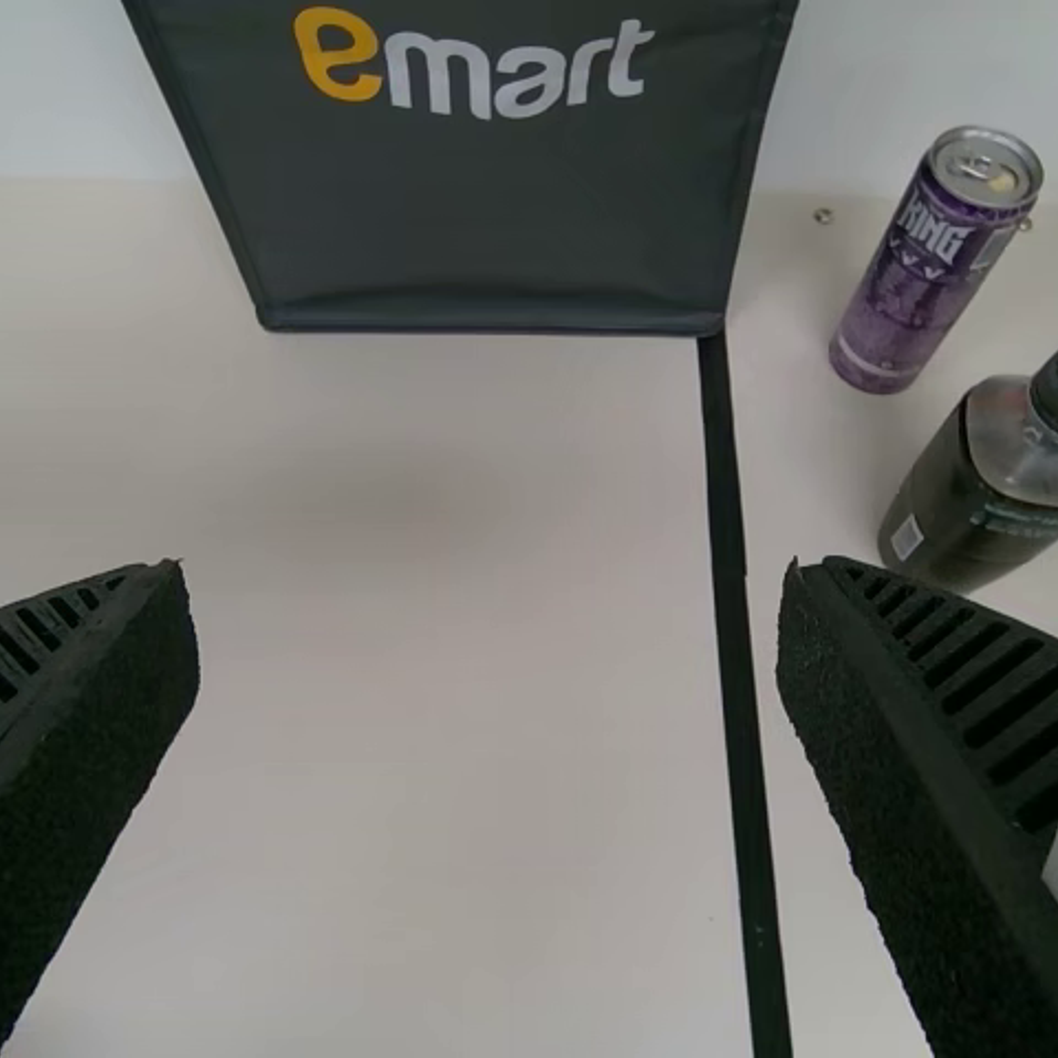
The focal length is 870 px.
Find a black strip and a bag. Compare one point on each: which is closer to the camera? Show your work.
Black strip: pixel (719, 446), depth ≈ 51.6 cm
Bag: pixel (441, 164), depth ≈ 41.4 cm
Compare the depths: 41.4 < 51.6
Closer: bag
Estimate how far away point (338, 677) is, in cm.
45.0
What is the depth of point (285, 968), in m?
0.390
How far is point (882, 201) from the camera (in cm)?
60.7
